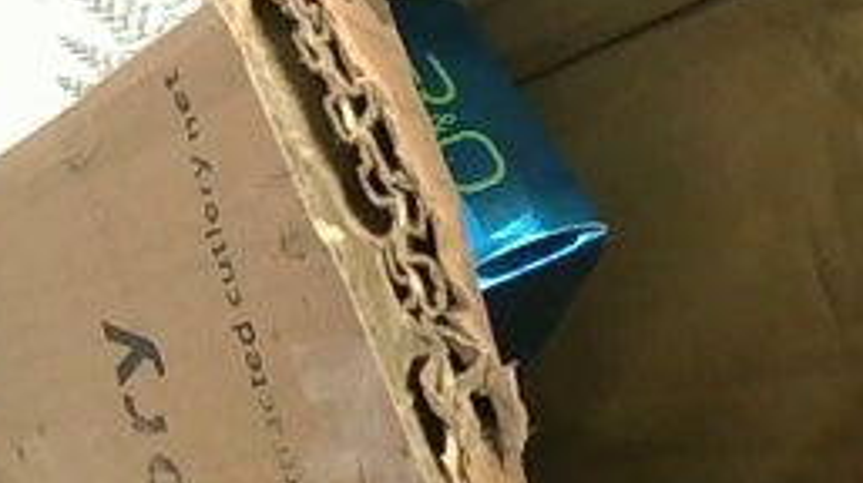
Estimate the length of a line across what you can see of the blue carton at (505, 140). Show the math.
Real size ≈ 5.1 cm
Endpoints: (463, 7), (560, 314)
Size in pixels = sqrt((560 - 463)^2 + (314 - 7)^2) = 322 px
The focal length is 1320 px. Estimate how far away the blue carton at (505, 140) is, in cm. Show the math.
Distance from the camera = focal length * real size / size in pixels = 1320 * 5.1 / 322 = 20.9 cm
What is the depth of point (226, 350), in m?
0.205
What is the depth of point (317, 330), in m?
0.180
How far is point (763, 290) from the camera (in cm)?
25.5
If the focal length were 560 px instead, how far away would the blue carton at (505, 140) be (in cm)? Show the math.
Distance from the camera = focal length * real size / size in pixels = 560 * 5.1 / 322 = 8.9 cm
